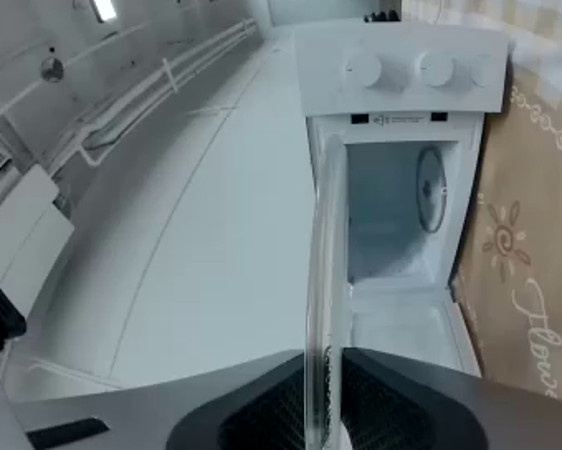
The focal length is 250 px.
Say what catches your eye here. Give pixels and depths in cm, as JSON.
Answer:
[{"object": "microwave", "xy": [407, 182], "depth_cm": 56.2}]

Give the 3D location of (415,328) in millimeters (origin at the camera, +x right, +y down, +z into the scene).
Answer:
(225, 180, 368)

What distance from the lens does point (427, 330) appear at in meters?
0.359

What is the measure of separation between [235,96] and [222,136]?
0.899 metres

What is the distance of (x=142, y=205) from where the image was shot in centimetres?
185.2

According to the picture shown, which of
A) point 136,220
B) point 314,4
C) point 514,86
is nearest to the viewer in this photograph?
point 514,86

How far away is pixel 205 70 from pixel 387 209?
3.771 metres

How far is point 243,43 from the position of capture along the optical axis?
390.0 cm

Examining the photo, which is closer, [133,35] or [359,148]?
[359,148]

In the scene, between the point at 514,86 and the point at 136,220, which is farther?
the point at 136,220

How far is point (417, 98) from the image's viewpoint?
22.4 cm

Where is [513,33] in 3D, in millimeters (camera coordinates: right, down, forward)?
(242, -219, 160)

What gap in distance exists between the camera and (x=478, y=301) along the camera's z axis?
1.017 feet

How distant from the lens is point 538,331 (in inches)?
6.64

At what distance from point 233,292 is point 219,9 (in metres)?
4.695

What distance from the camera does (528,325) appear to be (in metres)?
0.187

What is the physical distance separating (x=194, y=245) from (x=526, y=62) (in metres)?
1.508

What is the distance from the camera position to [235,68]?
3583 mm
